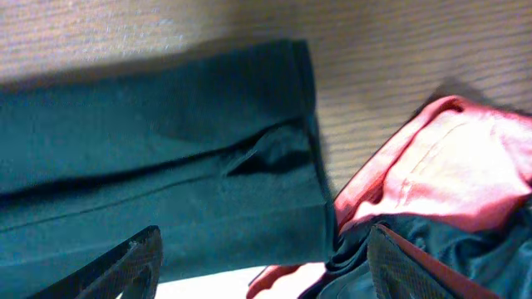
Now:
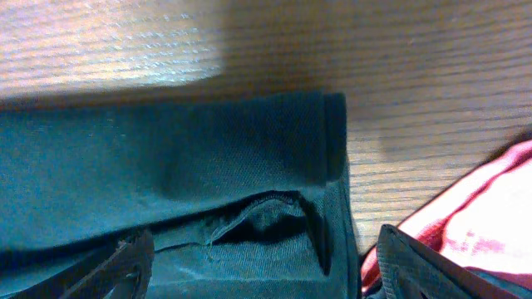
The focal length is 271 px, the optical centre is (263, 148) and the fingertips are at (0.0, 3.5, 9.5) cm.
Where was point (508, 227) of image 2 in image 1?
[432, 175]
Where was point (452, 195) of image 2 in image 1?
[387, 151]
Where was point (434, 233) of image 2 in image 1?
[377, 185]
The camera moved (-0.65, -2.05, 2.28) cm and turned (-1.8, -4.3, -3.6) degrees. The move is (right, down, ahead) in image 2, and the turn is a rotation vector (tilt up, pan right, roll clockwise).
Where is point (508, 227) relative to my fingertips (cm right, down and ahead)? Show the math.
Same point in image 1: (432, 175)
Lens distortion: small
With the camera's turn undone = (432, 175) rotated by (1.8, 4.3, 3.6) degrees = (459, 179)
Parallax in x = 459 − 508 = -49 px
Pixels from centre = 459 − 263 = 196 px
Depth = (focal length × move right − pixels from centre × move ahead) ÷ parallax = (271 × (-0.65) − 196 × 2.28) ÷ (-49) = (-176.15 − 446.88) ÷ (-49) = -623.03 ÷ (-49) = 12.7 cm
Right of the camera ≈ 11.6 cm
Down from the camera ≈ 3.8 cm
Offset = (right, down, depth) − fingertips = (11.6, 3.8, 12.7) − (0.0, 3.5, 9.5) = (11.6, 0.3, 3.2) cm
Between the fingers? no
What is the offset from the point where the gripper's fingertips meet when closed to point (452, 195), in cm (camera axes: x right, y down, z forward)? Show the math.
Same point in image 1: (387, 151)
Lens distortion: small
With the camera's turn undone = (387, 151) rotated by (1.8, 4.3, 3.6) degrees = (412, 151)
Parallax in y = 151 − 195 = -44 px
Pixels from centre = 151 − 148 = 3 px
Depth = (focal length × move down − pixels from centre × move ahead) ÷ parallax = (271 × (-2.05) − 3 × 2.28) ÷ (-44) = (-555.55 − 6.84) ÷ (-44) = -562.39 ÷ (-44) = 12.8 cm
Right of the camera ≈ 9.1 cm
Down from the camera ≈ 2.3 cm
Offset = (right, down, depth) − fingertips = (9.1, 2.3, 12.8) − (0.0, 3.5, 9.5) = (9.1, -1.2, 3.3) cm
Between the fingers? no
